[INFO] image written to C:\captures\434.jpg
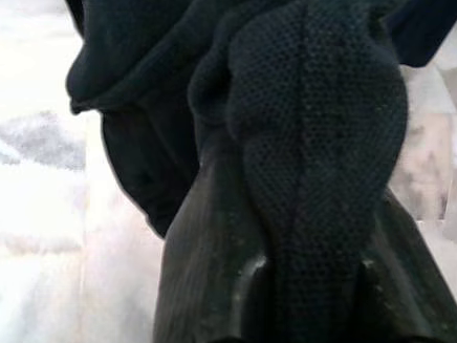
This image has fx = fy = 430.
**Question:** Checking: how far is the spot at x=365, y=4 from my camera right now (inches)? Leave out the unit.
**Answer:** 2.3

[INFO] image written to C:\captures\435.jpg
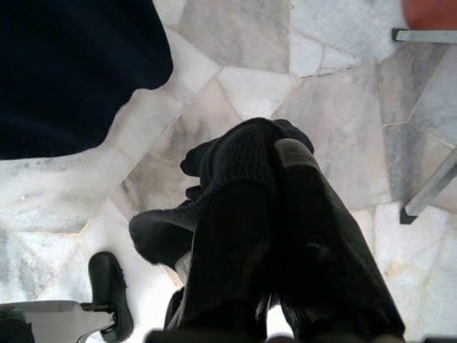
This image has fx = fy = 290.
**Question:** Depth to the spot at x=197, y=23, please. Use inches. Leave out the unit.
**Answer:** 25.5

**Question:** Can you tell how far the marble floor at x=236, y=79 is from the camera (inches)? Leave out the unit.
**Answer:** 24.8

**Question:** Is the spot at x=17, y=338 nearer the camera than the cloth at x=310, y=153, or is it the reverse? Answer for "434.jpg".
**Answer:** cloth at x=310, y=153

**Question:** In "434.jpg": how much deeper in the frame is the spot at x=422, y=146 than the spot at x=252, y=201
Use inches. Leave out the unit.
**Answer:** 36.4

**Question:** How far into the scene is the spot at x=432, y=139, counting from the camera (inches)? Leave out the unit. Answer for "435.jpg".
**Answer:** 24.1

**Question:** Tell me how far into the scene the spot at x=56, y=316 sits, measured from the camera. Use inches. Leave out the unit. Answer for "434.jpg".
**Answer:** 28.3

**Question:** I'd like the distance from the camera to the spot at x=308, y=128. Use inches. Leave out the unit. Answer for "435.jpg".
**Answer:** 24.4

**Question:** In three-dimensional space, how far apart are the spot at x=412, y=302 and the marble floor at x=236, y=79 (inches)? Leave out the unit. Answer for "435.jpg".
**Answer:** 23.4

